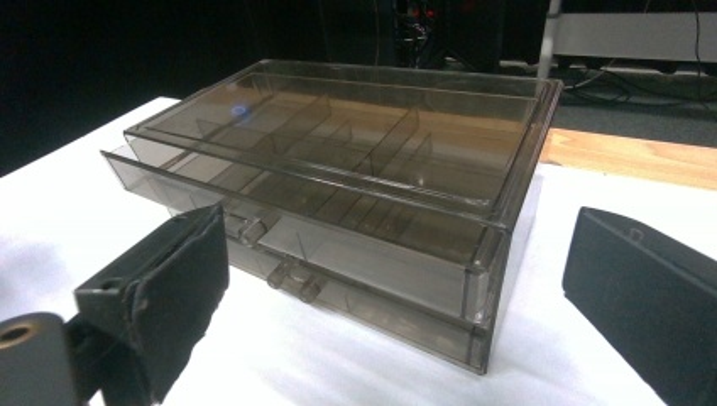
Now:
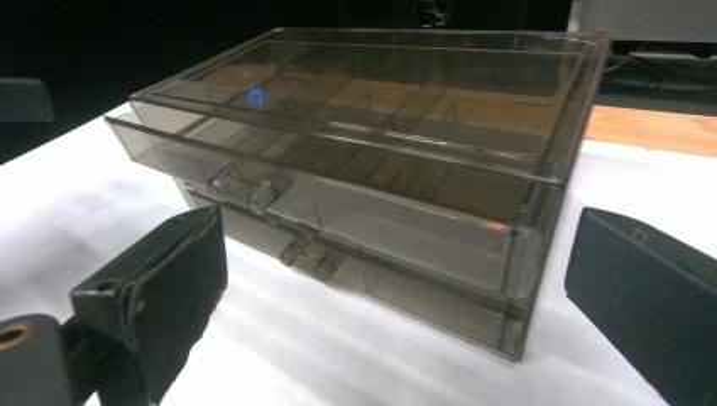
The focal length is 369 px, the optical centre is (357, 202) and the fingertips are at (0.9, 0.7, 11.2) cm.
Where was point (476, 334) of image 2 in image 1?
[445, 350]
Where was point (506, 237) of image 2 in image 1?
[462, 274]
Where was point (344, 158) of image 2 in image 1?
[322, 197]
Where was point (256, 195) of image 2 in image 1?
[246, 230]
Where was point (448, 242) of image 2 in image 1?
[415, 276]
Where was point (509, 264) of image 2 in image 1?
[466, 296]
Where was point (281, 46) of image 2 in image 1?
[267, 77]
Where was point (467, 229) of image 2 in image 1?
[430, 265]
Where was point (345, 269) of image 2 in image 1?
[328, 292]
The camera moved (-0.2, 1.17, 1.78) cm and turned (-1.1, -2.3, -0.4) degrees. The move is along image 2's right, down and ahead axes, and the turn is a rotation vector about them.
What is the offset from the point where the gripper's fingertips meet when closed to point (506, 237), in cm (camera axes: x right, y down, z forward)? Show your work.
Same point in image 1: (462, 274)
Lens distortion: small
Corrected for the turn = (462, 274) rotated by (1.1, 2.3, 0.4) degrees = (477, 268)
Shift in y = 268 - 237 = 31 px
Pixels from centre = 268 - 202 = 66 px
Depth = (focal length × move down - pixels from centre × move ahead) / shift = (369 × 1.17 - 66 × 1.78) / 31 = (431.73 - 117.48) / 31 = 314.25 / 31 = 10.1 cm
Right of the camera = (x - centre x) × depth / focal length = (506 - 357) × 10.1 / 369 = 4.1 cm
Down from the camera = (y - centre y) × depth / focal length = (237 - 202) × 10.1 / 369 = 1.0 cm
From the fingertips = (right, down, depth) - fingertips = (4.1, 1.0, 10.1) - (0.9, 0.7, 11.2) = (3.2, 0.3, -1.1) cm
Between the fingers? maybe
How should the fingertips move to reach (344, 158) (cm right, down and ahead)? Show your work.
Same point in image 1: (322, 197)
Lens distortion: small
Corrected for the turn = (322, 197) rotated by (1.1, 2.3, 0.4) degrees = (337, 190)
Shift in y = 190 - 158 = 32 px
Pixels from centre = 190 - 202 = -12 px
Depth = (focal length × move down - pixels from centre × move ahead) / shift = (369 × 1.17 - (-12) × 1.78) / 32 = (431.73 - (-21.36)) / 32 = 453.09 / 32 = 14.2 cm
Right of the camera = (x - centre x) × depth / focal length = (344 - 357) × 14.2 / 369 = -0.5 cm
Down from the camera = (y - centre y) × depth / focal length = (158 - 202) × 14.2 / 369 = -1.7 cm
From the fingertips = (right, down, depth) - fingertips = (-0.5, -1.7, 14.2) - (0.9, 0.7, 11.2) = (-1.4, -2.4, 3.0) cm
Between the fingers? no
